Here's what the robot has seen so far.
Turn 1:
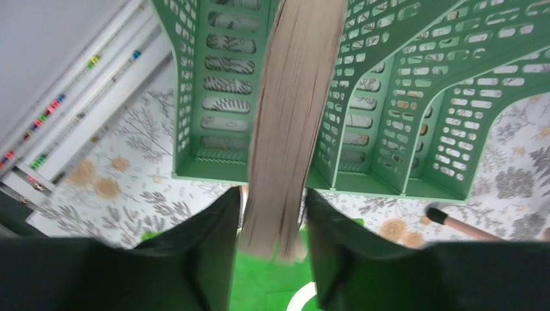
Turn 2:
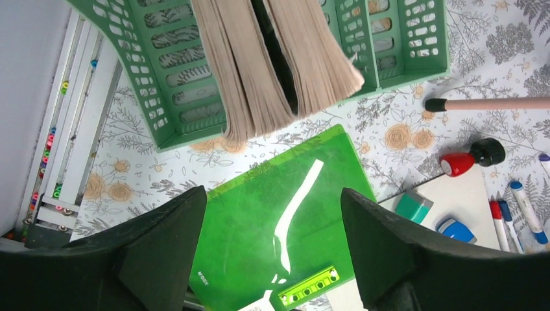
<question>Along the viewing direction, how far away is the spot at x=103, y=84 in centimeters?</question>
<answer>It's 36.1 centimetres away.</answer>
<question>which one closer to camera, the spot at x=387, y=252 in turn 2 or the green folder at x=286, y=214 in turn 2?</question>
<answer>Pretty sure it's the spot at x=387, y=252 in turn 2.</answer>
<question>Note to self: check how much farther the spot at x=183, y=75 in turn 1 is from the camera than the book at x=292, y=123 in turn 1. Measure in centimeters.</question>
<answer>It's 14.5 centimetres deeper.</answer>
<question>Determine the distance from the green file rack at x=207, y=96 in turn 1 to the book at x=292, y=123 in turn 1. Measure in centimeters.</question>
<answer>Best guess: 24.1 centimetres.</answer>
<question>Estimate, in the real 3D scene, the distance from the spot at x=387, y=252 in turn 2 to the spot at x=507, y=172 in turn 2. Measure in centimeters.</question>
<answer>About 50.0 centimetres apart.</answer>
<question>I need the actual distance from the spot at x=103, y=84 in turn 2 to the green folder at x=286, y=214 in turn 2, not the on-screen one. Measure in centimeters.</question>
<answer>It's about 30.7 centimetres.</answer>
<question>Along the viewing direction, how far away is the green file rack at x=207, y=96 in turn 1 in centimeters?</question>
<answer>Around 33.6 centimetres.</answer>
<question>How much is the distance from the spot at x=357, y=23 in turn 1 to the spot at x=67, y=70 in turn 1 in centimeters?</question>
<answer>Around 34.4 centimetres, point to point.</answer>
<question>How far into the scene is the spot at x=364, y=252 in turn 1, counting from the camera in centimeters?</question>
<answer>That's 6.4 centimetres.</answer>
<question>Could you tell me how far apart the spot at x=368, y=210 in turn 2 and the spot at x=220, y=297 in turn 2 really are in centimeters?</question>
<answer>I'd say 41.2 centimetres.</answer>
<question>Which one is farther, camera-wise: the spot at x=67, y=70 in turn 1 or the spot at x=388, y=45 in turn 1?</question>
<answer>The spot at x=67, y=70 in turn 1, it's more distant.</answer>
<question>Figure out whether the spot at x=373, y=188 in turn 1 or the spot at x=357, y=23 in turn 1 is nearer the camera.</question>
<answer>The spot at x=357, y=23 in turn 1, by the look of it.</answer>
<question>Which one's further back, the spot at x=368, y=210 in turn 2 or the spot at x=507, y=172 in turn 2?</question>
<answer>The spot at x=507, y=172 in turn 2, it's more distant.</answer>
